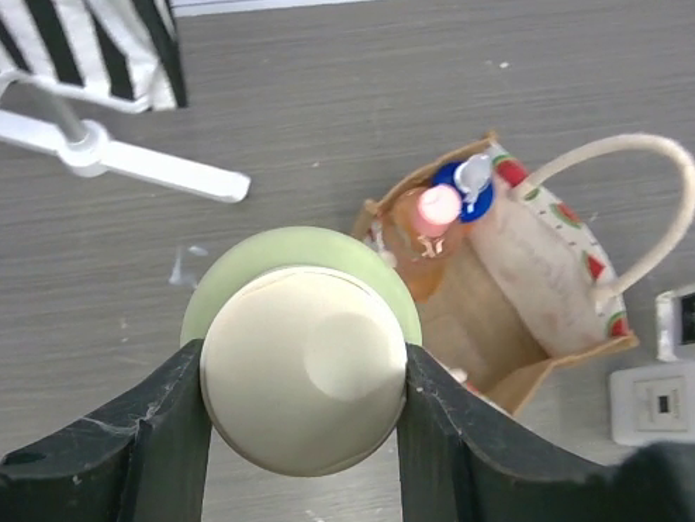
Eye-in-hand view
How far is the spot at [61, 245] from me, looking through this camera? (Unit: inches) A rough figure will do. -> 23
Of the spot at [172, 462] and the spot at [493, 152], which has the smaller depth? -> spot at [172, 462]
Does the gap between the lens and the spot at [16, 421] exceed 10 in? Write 1 for yes and 0 for no. -> 1
What's the depth of the spot at [396, 26] in this frame? (Unit: inches) A rough figure will do. -> 27
